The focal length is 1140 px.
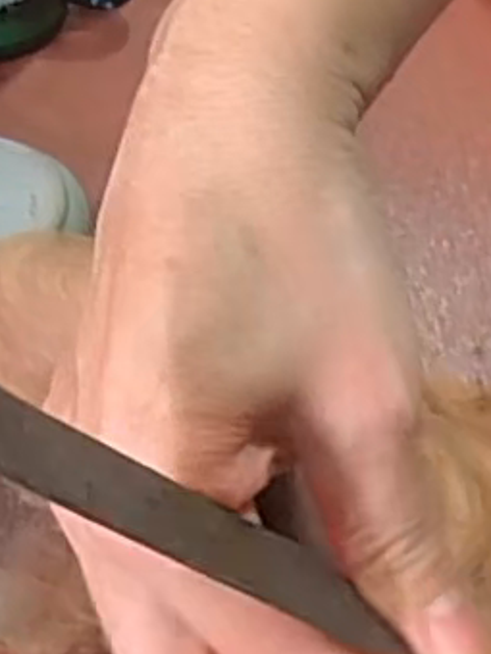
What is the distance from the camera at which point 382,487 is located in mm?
207

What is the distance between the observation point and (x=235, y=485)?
20.0cm

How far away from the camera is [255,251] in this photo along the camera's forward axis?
19.9 cm

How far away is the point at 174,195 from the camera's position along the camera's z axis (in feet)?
0.66

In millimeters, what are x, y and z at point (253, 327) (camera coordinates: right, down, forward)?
(1, 0, 197)

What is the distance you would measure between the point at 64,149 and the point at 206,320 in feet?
1.22

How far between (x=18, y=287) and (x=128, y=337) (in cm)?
8.2

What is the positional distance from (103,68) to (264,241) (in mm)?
405

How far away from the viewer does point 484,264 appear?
0.55 metres

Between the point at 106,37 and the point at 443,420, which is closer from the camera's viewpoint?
the point at 443,420

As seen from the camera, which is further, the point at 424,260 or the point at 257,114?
the point at 424,260

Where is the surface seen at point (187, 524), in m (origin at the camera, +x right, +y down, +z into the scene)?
(-0.009, 0.031, 0.184)

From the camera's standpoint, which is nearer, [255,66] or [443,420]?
[255,66]

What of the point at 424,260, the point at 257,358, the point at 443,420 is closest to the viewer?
the point at 257,358

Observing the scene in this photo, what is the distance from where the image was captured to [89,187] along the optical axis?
21.27 inches

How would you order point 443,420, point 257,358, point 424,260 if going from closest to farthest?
point 257,358, point 443,420, point 424,260

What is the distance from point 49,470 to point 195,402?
3.8 cm

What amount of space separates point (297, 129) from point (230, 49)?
1.9 cm

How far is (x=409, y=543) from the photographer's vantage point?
213 mm

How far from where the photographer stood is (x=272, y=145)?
20.0 centimetres

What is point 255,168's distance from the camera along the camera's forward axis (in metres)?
0.20

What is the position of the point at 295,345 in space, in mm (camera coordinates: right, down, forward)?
(9, 3, 199)

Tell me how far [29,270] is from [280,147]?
3.96 inches
